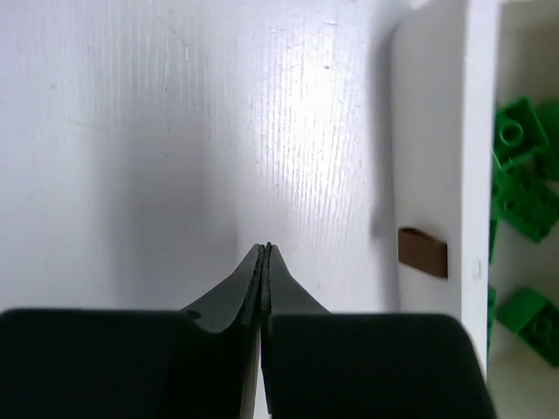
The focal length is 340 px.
Using depth, how far is the surface at [520, 273] from the surface at [535, 230]?
A) 6.4 cm
B) 3.6 cm
C) 11.3 cm
D) 2.0 cm
Answer: B
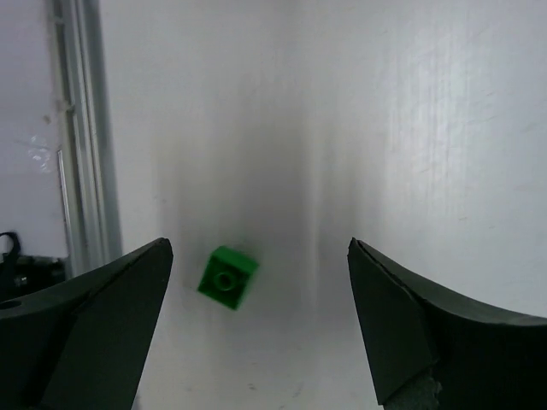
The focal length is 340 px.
Using depth, how far is the surface at [397, 80] from the surface at [209, 126]?
A) 20.9 cm
B) 12.5 cm
Answer: B
